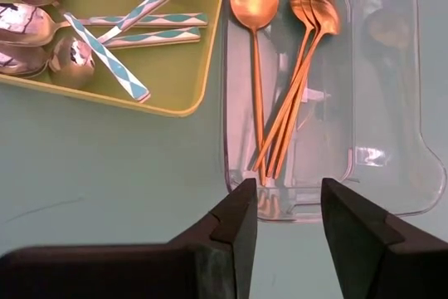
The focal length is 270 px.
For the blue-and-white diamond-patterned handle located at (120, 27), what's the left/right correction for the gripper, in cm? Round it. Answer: Left by 12 cm
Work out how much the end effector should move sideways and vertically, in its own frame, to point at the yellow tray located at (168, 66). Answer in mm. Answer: Left by 96 mm, up by 40 mm
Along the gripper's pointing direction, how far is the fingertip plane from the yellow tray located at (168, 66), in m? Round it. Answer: 0.16 m
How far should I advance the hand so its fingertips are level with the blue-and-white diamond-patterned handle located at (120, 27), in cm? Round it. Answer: 13 cm
